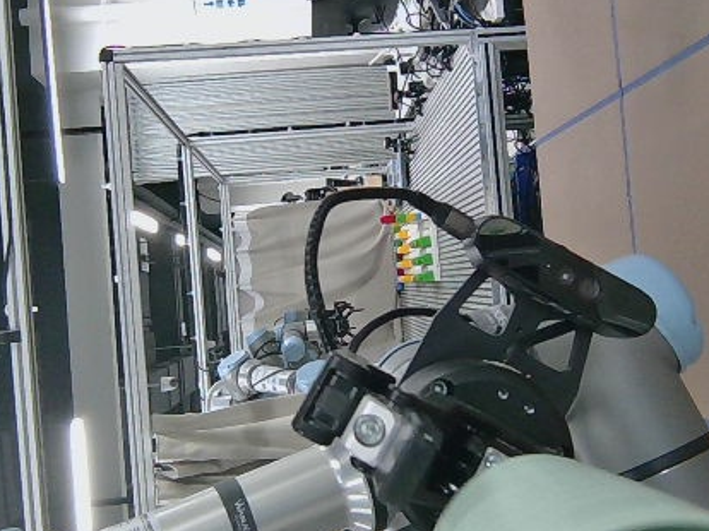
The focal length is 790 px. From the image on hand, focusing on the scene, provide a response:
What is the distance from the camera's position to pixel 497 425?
358 mm

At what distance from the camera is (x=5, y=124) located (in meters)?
1.328

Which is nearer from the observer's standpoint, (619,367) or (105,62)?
(619,367)

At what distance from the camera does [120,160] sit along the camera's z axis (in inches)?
78.65

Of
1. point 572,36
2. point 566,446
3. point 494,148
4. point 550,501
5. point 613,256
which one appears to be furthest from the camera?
point 494,148

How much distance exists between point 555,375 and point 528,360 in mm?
15

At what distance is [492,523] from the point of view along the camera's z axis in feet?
0.615

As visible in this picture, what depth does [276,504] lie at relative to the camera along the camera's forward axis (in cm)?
55.1

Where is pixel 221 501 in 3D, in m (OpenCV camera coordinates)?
(-0.094, 0.167, 0.565)

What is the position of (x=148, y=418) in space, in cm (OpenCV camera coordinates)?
(-50.5, 37.6, 195.5)

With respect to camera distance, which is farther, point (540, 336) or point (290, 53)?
point (290, 53)

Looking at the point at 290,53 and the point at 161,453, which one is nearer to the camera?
the point at 161,453

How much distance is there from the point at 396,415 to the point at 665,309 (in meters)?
0.203

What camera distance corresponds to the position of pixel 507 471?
21.1cm

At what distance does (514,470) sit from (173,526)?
0.416m

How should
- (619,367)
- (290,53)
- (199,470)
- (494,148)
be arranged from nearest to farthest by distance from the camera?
(619,367), (199,470), (494,148), (290,53)

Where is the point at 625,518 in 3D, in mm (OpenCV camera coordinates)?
(57, 53, 165)

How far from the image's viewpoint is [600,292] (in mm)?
377

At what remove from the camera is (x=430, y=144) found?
2.838 m

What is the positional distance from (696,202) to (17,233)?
1037mm

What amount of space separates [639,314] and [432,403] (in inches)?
4.41

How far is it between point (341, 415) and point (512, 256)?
0.111 metres

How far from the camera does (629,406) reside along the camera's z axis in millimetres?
423
